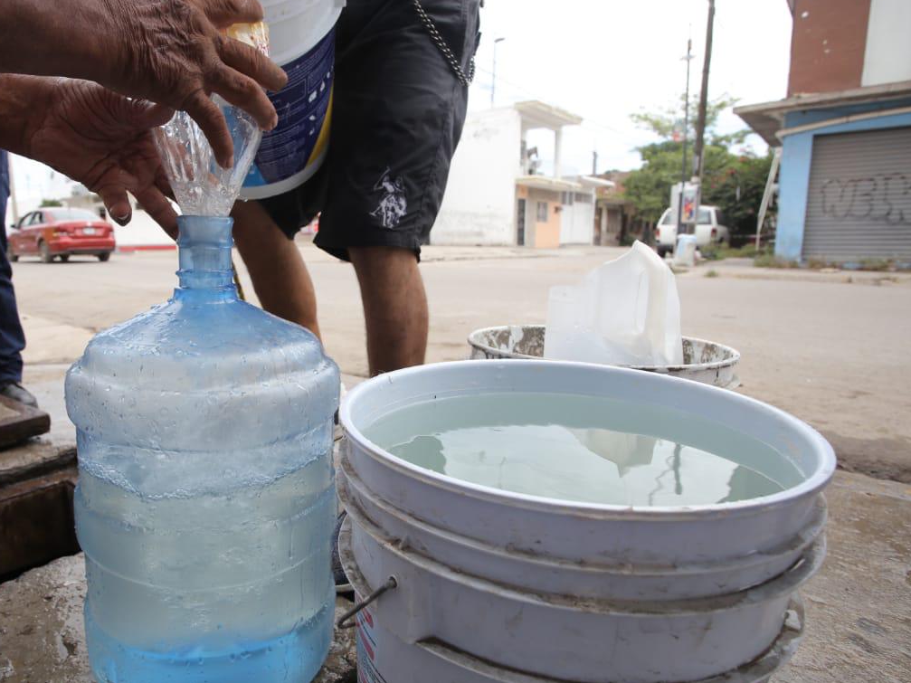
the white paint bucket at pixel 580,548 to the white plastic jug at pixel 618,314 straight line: 57.0 cm.
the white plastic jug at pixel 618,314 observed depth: 97.9 cm.
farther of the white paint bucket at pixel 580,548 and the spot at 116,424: The spot at 116,424.
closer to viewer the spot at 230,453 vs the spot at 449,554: The spot at 449,554.
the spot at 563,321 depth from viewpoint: 104.6 cm.
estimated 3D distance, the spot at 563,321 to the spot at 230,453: 50.1 cm.
